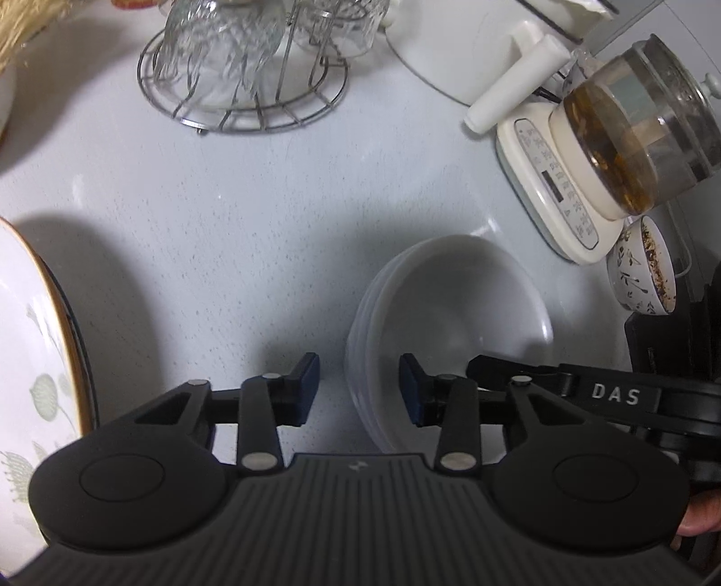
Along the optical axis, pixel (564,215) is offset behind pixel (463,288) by 7.0 cm.
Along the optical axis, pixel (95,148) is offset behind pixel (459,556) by 12.0 cm.
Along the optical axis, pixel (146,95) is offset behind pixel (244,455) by 11.4 cm.
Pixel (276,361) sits 17.2 cm from the camera.
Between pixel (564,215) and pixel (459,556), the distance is 28.9 cm.
